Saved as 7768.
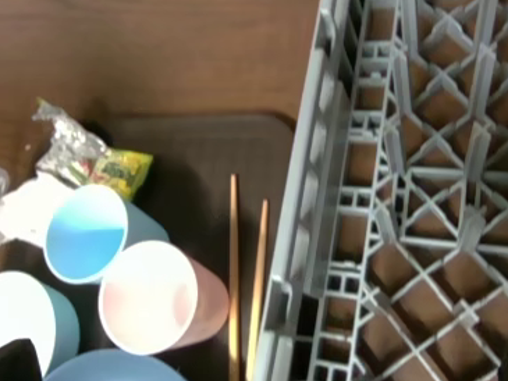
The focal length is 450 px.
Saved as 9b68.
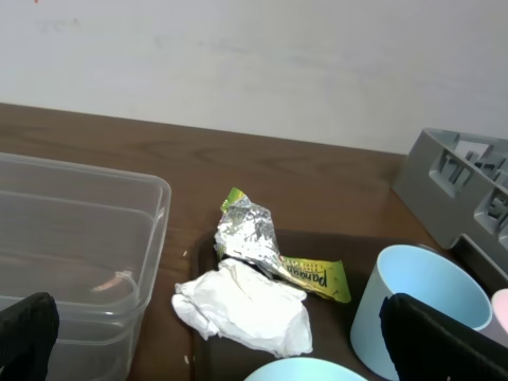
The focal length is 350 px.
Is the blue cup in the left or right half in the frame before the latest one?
left
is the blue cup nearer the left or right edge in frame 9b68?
right
